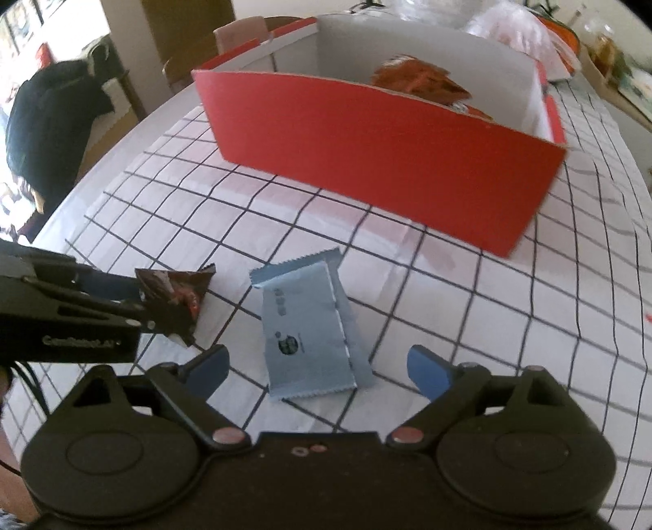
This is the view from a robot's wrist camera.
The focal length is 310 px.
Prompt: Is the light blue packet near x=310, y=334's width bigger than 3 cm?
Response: yes

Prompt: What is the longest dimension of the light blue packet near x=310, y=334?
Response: approximately 8.4 cm

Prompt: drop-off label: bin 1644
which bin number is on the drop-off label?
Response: the drop-off label says bin 1644.

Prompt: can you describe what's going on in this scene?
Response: a table is covered with a white cloth that has a dark grid pattern, with a pale blue packet in the middle and an open red box behind it. a black robot gripper on the left is at a small dark shiny wrapper, and another black gripper shows along the bottom edge. there are plastic bags and other items in the background.

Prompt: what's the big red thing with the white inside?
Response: an open box

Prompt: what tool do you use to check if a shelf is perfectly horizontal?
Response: a spirit level

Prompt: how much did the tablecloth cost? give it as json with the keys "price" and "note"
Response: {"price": null, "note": "can't tell the price from a photo"}

